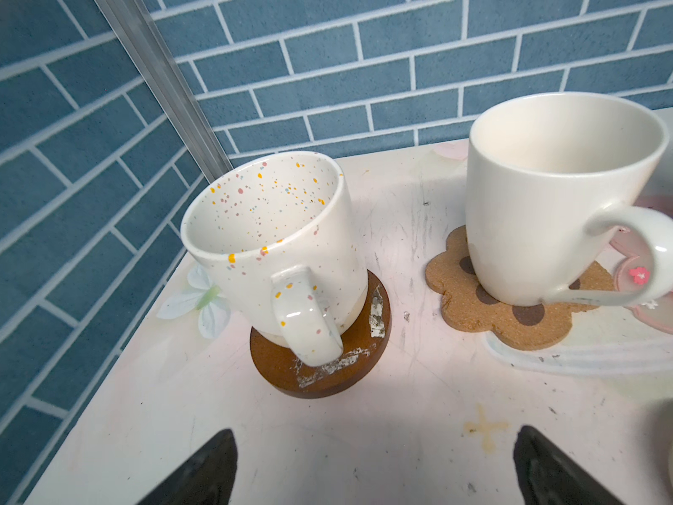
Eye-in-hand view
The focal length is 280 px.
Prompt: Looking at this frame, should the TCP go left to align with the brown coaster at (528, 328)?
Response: no

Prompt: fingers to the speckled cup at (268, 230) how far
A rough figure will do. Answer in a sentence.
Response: The gap is 15 cm.

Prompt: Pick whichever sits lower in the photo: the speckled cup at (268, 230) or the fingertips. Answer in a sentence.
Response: The fingertips are lower in the photo.

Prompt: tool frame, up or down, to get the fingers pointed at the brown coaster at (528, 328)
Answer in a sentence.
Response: You'd move down.

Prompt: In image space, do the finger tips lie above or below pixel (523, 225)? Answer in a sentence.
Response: The finger tips appear below pixel (523, 225) in the photo.

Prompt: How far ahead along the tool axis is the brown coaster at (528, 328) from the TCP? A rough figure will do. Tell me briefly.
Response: 9 cm in the pointing direction.

